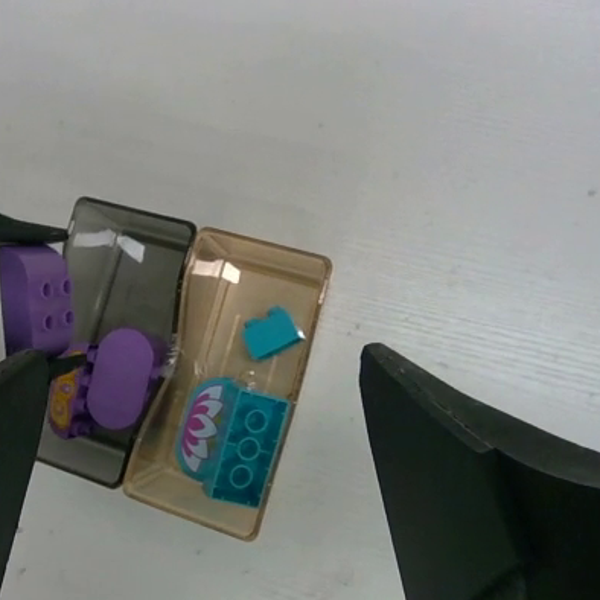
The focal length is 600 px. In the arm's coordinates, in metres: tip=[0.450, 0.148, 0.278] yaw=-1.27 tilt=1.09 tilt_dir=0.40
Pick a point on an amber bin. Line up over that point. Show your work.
Amber bin: at (239, 276)
Spot straight below the gripper: (295, 389)
Error right in the image ≈ -0.034 m
Error up in the image ≈ 0.076 m
Image right, in the arm's axes = (cos(yaw), sin(yaw)) = (cos(-1.27), sin(-1.27)) = (0.296, -0.955)
Image up, in the arm's axes = (-sin(yaw), cos(yaw)) = (0.955, 0.296)
Move = error right * image right + error up * image up = -0.034 * (0.296, -0.955) + 0.076 * (0.955, 0.296) = (0.063, 0.055) m
Target = tip + move = (0.450, 0.148) + (0.063, 0.055) = (0.513, 0.203) m
Distance to move = sqrt(0.063^2 + 0.055^2) = 0.084 m
Already lined up (within 0.02 m)? 0.084 >= 0.02, so no
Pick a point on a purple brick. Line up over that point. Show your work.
Purple brick: at (32, 273)
Spot straight below the gripper: (295, 389)
Error right in the image ≈ -0.111 m
Error up in the image ≈ 0.053 m
Image right, in the arm's axes = (cos(yaw), sin(yaw)) = (cos(-1.27), sin(-1.27)) = (0.296, -0.955)
Image up, in the arm's axes = (-sin(yaw), cos(yaw)) = (0.955, 0.296)
Move = error right * image right + error up * image up = -0.111 * (0.296, -0.955) + 0.053 * (0.955, 0.296) = (0.018, 0.122) m
Target = tip + move = (0.450, 0.148) + (0.018, 0.122) = (0.468, 0.270) m
Distance to move = sqrt(0.018^2 + 0.122^2) = 0.123 m
Already lined up (within 0.02 m)? 0.123 >= 0.02, so no
